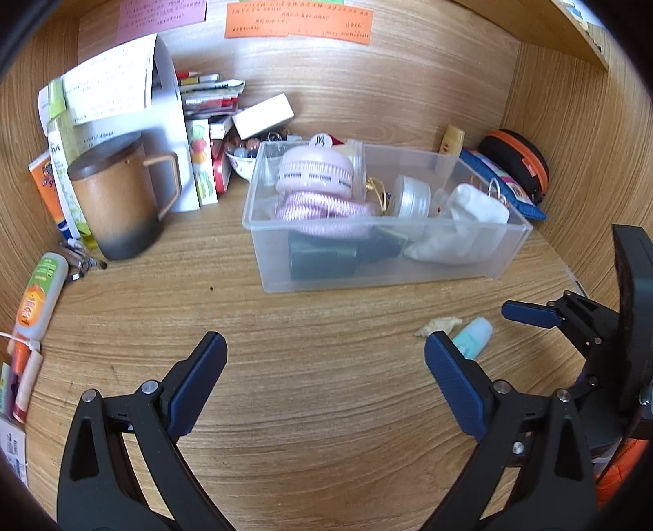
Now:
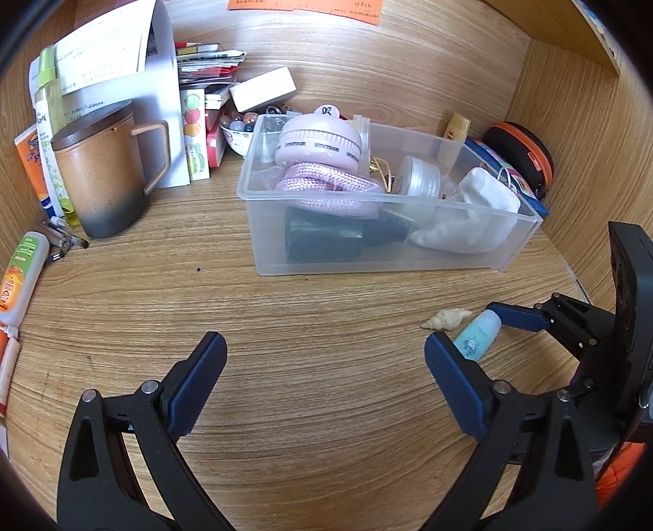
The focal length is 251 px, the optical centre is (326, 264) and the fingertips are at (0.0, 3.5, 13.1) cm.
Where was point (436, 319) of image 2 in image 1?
[428, 328]
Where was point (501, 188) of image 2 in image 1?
[487, 202]
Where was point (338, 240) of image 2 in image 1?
[335, 259]
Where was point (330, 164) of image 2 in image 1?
[324, 192]
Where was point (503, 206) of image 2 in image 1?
[490, 218]
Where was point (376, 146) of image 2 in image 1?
[374, 163]
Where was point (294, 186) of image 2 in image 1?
[293, 213]
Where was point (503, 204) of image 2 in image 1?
[491, 217]
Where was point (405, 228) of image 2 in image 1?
[397, 245]
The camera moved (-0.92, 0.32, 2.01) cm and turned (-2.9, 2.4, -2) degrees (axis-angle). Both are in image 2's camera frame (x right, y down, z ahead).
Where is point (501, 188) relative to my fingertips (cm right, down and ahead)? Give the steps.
Same point in image 1: (487, 202)
Lens distortion: too large to triangulate
Depth ≈ 15.6 cm
Right of the camera ≈ 13.7 cm
Down from the camera ≈ -5.9 cm
Offset = (right, down, depth) − fingertips = (13.7, -5.9, 15.6) − (0.0, 3.5, 13.1) = (13.7, -9.4, 2.5) cm
Is that point where the fingertips would close? no
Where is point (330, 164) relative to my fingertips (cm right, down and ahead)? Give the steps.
Same point in image 1: (324, 192)
Lens distortion: small
Corrected for the turn = (324, 192) rotated by (2.9, -2.4, 2) degrees = (316, 178)
Disparity in x = 316 − 330 = -14 px
Pixels from centre = 316 − 326 = -10 px
Depth = (focal length × move right − pixels from centre × move ahead) / disparity = (251 × (-0.92) − (-10) × 2.01) / (-14) = (-230.92 − (-20.1)) / (-14) = -210.82 / (-14) = 15.1 cm
Right of the camera ≈ 0.2 cm
Down from the camera ≈ -6.3 cm
Offset = (right, down, depth) − fingertips = (0.2, -6.3, 15.1) − (0.0, 3.5, 13.1) = (0.2, -9.8, 2.0) cm
Is that point where the fingertips would close? no
